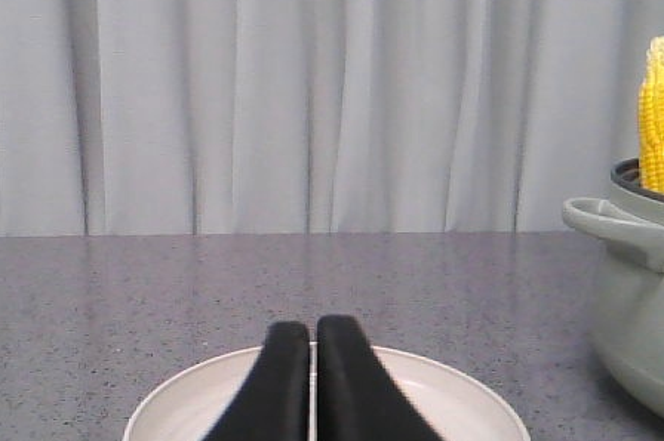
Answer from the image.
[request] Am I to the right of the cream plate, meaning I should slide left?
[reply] yes
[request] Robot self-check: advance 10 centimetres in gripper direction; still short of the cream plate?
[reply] yes
